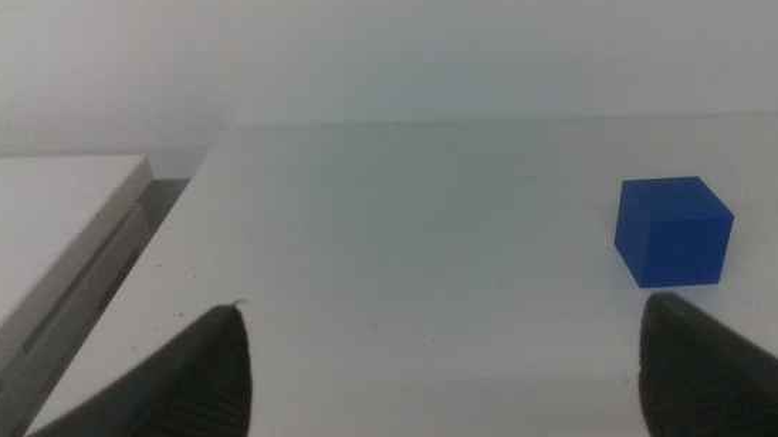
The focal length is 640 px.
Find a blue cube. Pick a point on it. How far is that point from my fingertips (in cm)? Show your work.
Where the fingertips would meet: pixel (443, 349), depth ≈ 11.9 cm
Blue cube: pixel (673, 226), depth ≈ 38.0 cm
Ahead = object depth - fingertip depth = 38.0 - 11.9 = 26.1 cm
Right of the fingertips ≈ 14.4 cm
Down from the fingertips ≈ -0.5 cm
Distance = √(ahead² + right² + down²) = √(26.1² + 14.4² + (-0.5)²) = 29.8 cm
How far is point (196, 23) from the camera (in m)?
0.58
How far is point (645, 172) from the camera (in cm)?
53.1
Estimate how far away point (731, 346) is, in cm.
9.4
